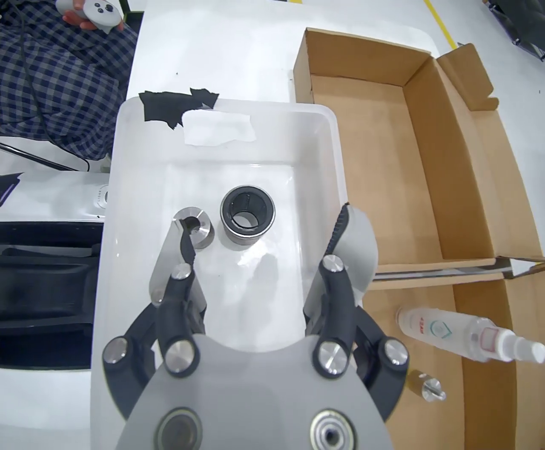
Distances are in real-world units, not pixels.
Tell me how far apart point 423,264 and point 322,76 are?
1.044 feet

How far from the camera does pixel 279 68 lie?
328mm

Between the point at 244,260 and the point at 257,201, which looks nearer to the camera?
the point at 257,201

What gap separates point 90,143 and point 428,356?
2.367ft

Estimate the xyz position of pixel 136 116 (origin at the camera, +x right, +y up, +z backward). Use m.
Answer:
(-0.116, 0.090, -0.180)

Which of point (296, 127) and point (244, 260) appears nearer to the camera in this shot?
point (296, 127)

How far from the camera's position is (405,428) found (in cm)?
22.0

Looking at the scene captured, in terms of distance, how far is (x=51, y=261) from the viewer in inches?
18.74

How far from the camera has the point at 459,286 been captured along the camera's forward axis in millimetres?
262

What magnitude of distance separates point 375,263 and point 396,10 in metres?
2.493

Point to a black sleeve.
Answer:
[248,214]

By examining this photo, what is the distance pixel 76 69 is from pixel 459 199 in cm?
68.9

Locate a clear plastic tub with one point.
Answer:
[289, 141]

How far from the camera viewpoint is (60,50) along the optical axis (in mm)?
358

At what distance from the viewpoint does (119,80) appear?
456 millimetres

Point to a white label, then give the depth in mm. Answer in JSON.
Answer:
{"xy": [220, 128], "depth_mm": 211}

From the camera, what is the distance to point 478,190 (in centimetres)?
23.7

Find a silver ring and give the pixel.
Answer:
(200, 232)

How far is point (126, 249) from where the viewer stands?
0.171 meters

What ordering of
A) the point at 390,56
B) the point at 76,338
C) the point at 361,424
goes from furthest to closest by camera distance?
the point at 76,338 → the point at 390,56 → the point at 361,424

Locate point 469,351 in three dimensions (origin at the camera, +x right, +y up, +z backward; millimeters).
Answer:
(183, -120, -161)
